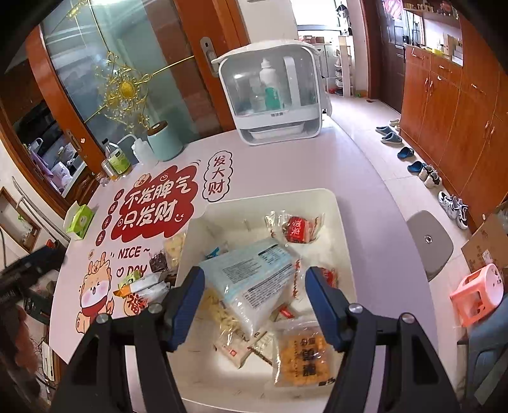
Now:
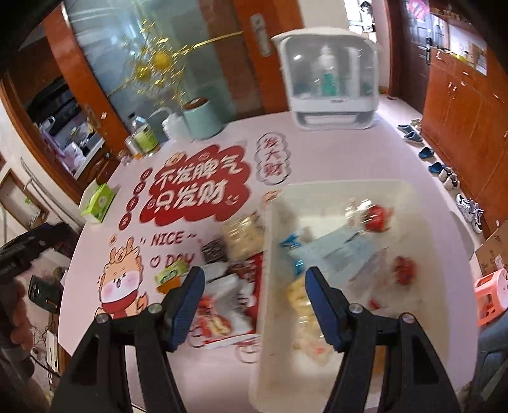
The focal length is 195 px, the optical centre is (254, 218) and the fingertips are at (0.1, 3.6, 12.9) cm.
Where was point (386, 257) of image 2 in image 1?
[300, 268]
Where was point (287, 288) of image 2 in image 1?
[206, 295]
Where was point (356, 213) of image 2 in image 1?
[276, 225]
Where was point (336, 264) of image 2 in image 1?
[236, 275]
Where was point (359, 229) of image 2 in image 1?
[281, 241]
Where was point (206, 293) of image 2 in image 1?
[145, 296]
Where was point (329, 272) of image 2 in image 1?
[228, 282]
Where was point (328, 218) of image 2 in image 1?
[254, 230]
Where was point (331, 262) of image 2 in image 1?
[232, 274]
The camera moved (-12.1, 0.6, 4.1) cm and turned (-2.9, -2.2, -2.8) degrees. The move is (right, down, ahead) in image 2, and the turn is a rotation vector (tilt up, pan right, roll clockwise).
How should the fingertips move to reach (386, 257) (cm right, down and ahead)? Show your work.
Match in image 1: (300, 268)
Lens distortion: too large to triangulate
Estimated depth ≈ 23.8 cm
Right of the camera ≈ 19.8 cm
Down from the camera ≈ 5.8 cm
From the fingertips = (right, down, depth) - fingertips = (19.8, 5.8, 23.8) - (0.1, 3.6, 12.9) = (19.7, 2.2, 10.9) cm
Between the fingers? no
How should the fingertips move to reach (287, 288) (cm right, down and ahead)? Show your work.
Match in image 1: (206, 295)
Lens distortion: too large to triangulate
Estimated depth ≈ 27.0 cm
Right of the camera ≈ 4.8 cm
Down from the camera ≈ 10.2 cm
From the fingertips = (right, down, depth) - fingertips = (4.8, 10.2, 27.0) - (0.1, 3.6, 12.9) = (4.7, 6.6, 14.1) cm
Between the fingers? no
